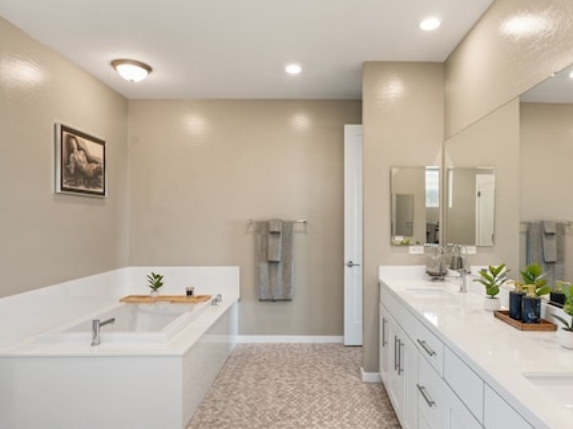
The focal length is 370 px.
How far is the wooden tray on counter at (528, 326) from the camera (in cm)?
164.2
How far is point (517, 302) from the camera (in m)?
1.775
